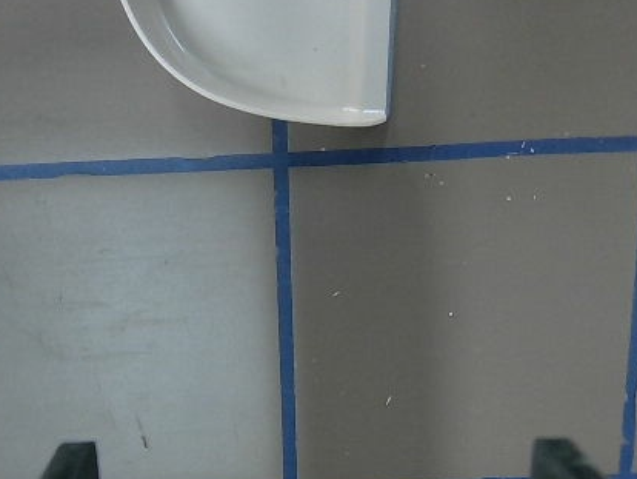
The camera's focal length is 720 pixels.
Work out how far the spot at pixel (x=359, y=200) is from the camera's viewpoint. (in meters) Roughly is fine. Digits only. 0.47
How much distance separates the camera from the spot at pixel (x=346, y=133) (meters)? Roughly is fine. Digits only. 0.47
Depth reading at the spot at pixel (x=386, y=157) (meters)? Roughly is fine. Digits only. 0.47
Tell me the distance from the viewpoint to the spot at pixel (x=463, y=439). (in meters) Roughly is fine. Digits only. 0.51
